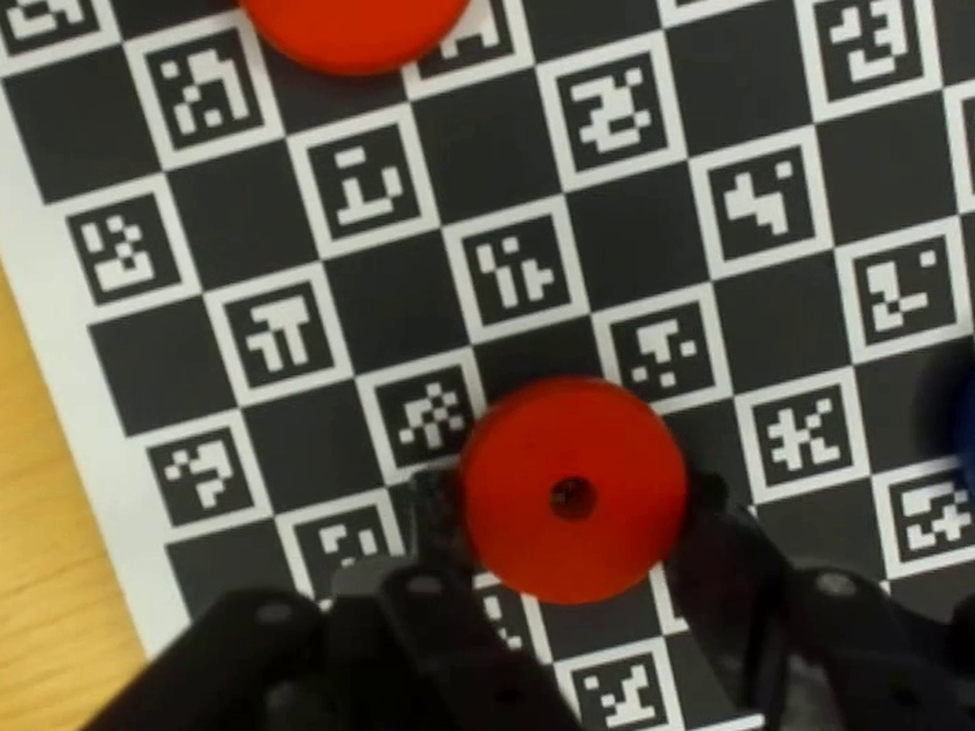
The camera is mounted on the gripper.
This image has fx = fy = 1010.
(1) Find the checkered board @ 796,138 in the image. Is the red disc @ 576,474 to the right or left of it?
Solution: Left
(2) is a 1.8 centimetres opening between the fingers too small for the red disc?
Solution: Yes
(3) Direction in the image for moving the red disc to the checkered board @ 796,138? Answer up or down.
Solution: Up
